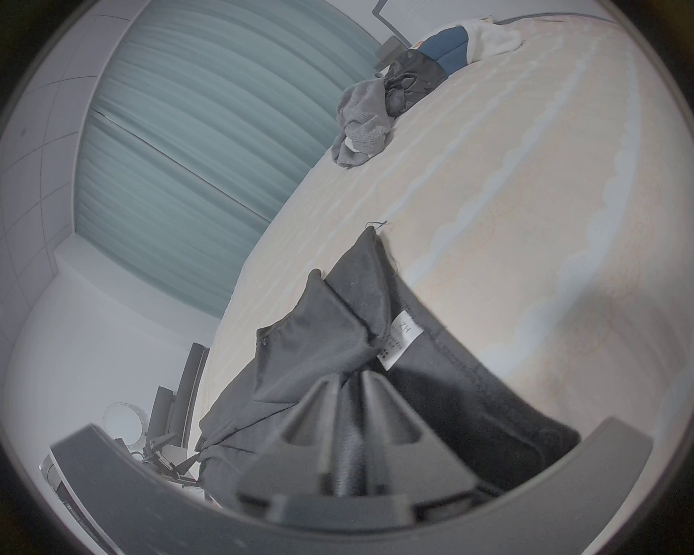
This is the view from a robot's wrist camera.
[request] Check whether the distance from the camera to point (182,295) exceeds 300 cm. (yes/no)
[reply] no
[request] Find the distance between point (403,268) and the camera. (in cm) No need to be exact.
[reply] 13 cm
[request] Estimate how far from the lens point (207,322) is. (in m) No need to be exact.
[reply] 2.06 m
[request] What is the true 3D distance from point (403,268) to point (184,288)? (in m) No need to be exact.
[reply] 2.61 m
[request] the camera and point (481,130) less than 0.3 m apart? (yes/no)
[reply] yes
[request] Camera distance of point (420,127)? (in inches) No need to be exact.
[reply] 9 in
